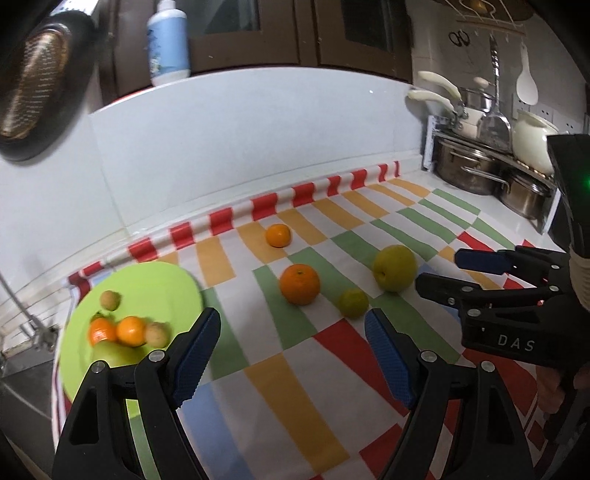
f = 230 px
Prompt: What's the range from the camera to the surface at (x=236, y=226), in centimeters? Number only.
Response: 35.8

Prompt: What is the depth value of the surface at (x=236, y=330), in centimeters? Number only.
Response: 20.8

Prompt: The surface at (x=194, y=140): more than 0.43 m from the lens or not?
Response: no

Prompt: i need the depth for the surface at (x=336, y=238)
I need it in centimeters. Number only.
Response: 31.6

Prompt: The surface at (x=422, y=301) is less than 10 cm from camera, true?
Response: no

